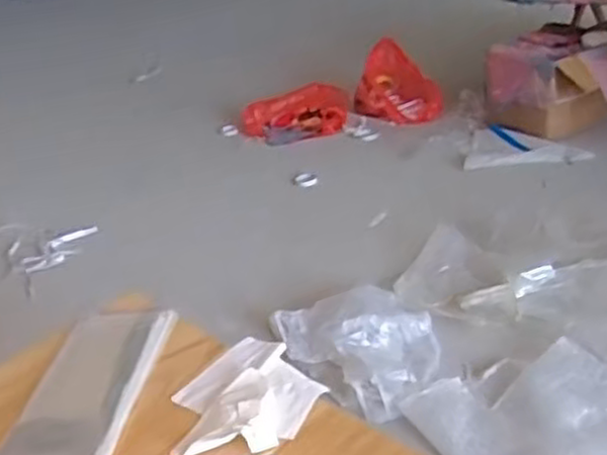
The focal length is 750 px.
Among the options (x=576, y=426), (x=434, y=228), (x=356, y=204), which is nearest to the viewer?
(x=576, y=426)

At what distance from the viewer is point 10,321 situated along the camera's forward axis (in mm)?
2156

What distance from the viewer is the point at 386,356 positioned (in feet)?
5.707

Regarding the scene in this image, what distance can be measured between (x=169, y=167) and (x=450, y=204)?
1159 mm

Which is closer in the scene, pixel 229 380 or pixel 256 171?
pixel 229 380

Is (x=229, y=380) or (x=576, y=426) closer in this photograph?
(x=229, y=380)

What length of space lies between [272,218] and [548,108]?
96.1 cm

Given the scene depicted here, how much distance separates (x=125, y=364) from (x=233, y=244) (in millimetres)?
1331

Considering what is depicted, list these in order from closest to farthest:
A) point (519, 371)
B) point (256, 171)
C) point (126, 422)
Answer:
point (126, 422)
point (519, 371)
point (256, 171)

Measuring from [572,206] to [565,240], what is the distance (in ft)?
0.285

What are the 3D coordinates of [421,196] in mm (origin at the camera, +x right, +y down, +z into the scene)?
(360, -95, 2311)

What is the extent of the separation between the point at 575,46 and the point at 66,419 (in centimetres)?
210.6

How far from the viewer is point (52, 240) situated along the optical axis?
2.485 m

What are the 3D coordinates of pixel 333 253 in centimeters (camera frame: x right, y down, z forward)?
(8.7, 7.6, 222.3)

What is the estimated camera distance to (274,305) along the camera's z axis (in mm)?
2060

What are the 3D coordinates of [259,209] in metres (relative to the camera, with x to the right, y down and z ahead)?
(-0.148, -0.060, 2.527)

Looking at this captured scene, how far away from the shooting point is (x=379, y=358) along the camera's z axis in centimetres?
165.1

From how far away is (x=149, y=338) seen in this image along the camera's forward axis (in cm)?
110.2

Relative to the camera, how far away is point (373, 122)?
285.0 cm

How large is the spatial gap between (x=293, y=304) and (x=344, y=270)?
7.44 inches

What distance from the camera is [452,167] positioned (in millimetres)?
2414

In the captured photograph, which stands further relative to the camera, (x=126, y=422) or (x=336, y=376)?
(x=336, y=376)

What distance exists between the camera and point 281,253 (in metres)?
2.277
